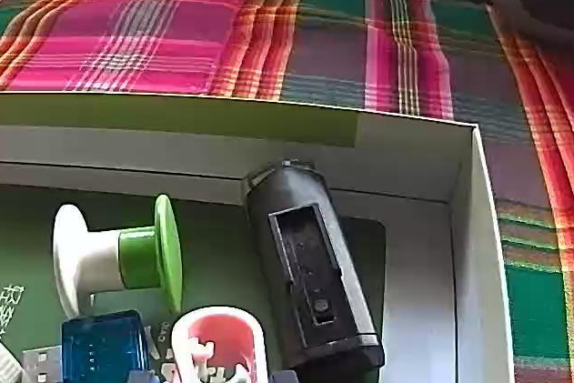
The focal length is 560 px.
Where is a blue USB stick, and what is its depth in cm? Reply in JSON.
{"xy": [101, 367], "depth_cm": 13.8}
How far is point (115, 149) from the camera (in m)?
0.19
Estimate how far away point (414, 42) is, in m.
0.25
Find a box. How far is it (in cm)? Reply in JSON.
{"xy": [474, 221], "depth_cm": 14.6}
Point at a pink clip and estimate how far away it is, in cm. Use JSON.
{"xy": [224, 376], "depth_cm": 13.2}
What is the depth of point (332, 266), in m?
0.14
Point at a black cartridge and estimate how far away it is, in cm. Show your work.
Pixel: (315, 276)
Endpoints: (267, 284), (352, 258)
Size in pixels = √((352 − 267)² + (284 − 258)²) = 89 px
True size ≈ 2.4 cm
Distance from the camera = focal length × true size ÷ size in pixels = 560 × 2.4 ÷ 89 = 15.1 cm
